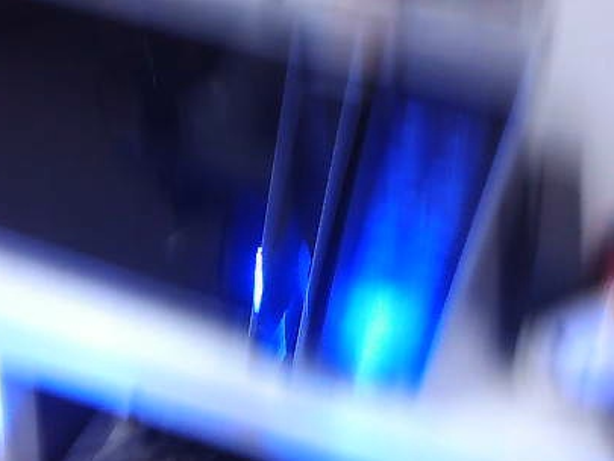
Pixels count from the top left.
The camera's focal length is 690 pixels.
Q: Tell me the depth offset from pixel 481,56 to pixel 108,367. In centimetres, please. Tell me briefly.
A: 18.5 centimeters.
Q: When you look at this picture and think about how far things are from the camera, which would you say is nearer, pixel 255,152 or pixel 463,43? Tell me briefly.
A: Pixel 463,43, I think.
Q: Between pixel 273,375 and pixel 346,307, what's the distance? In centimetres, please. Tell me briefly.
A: roughly 8.9 centimeters
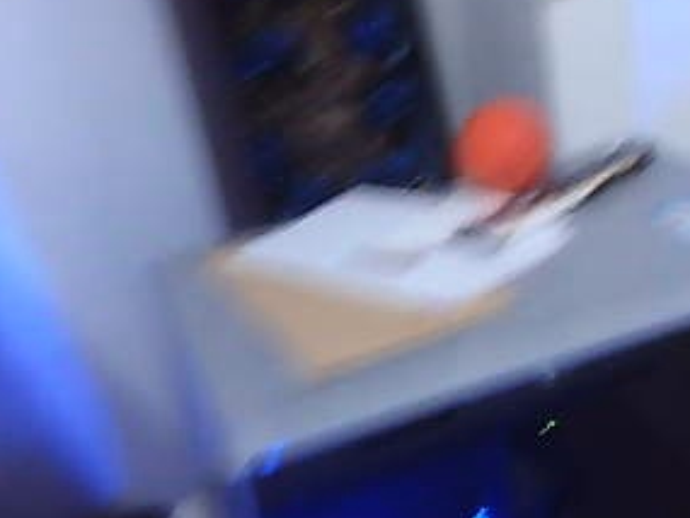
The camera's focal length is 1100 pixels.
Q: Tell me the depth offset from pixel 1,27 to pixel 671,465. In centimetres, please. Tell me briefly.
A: -34.8 centimeters.
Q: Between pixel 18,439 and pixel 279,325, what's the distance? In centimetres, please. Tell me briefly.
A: roughly 54.6 centimeters
